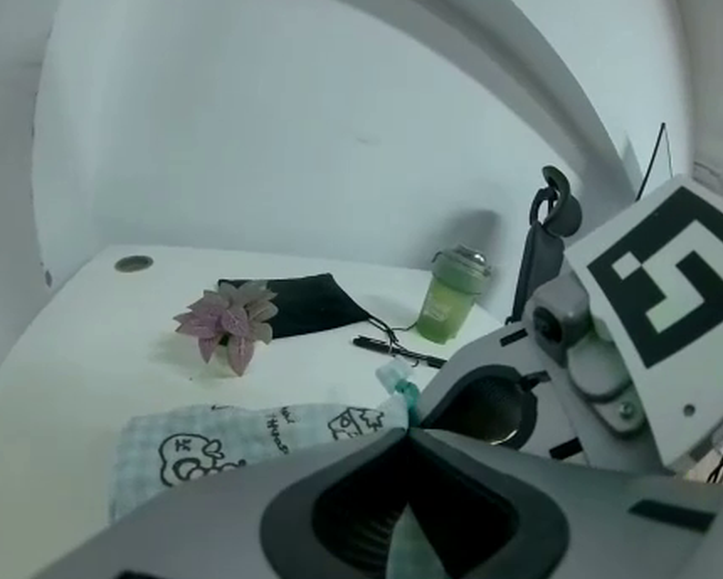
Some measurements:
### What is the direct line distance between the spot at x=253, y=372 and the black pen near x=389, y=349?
6.7 in

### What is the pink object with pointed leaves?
A succulent-like plant

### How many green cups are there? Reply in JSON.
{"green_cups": 1}

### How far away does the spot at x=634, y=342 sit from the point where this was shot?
1.9 in

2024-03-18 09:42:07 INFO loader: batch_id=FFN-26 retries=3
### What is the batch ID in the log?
The batch ID is FFN-26.

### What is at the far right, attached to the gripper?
A black-and-white square marker

